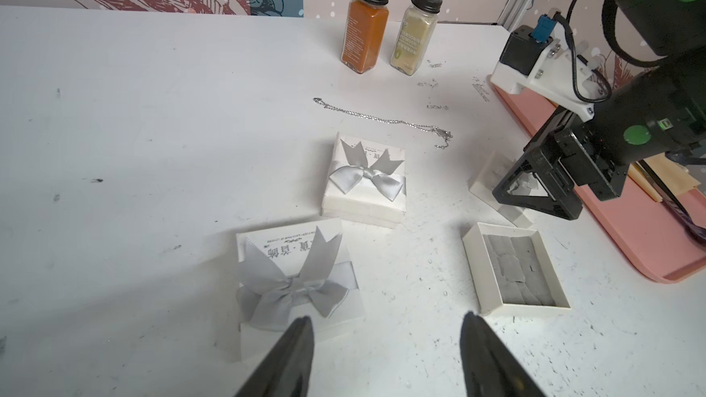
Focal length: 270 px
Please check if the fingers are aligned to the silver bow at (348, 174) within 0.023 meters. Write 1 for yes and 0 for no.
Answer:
0
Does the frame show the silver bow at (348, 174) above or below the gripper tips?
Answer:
Above.
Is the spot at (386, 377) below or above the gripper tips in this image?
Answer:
Below.
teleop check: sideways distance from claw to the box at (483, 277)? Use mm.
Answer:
87 millimeters to the right.
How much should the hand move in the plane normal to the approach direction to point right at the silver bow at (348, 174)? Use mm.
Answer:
33 millimeters to the left, 21 millimeters down.
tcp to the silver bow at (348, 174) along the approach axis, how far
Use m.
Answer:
0.152 meters.
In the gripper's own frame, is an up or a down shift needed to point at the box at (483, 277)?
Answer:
Down.
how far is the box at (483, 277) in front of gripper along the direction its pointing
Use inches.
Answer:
4.6 inches.
